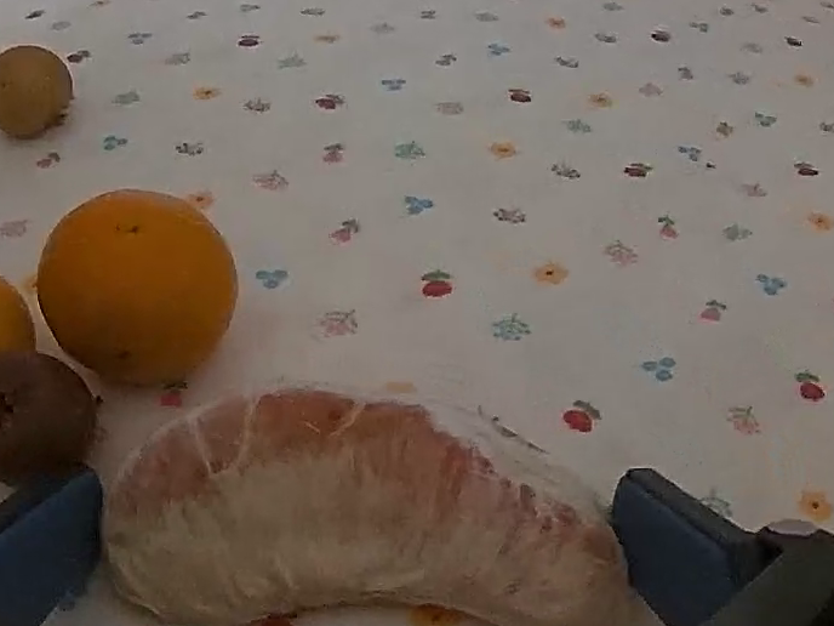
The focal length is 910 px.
(1) Tearing strips off a print of this image starting at its bottom, which of the small orange fruit located at (136, 277) or the long pale peeled fruit located at (278, 501) is torn away first?
Solution: the long pale peeled fruit
(2) Which would be the incorrect pick if the instruction was 'take the one on the left in this view', the small orange fruit located at (136, 277) or the long pale peeled fruit located at (278, 501)?
Solution: the long pale peeled fruit
(3) If this image were split down the middle into two tiles, which tile would lack the long pale peeled fruit located at (278, 501), left or right?
Solution: right
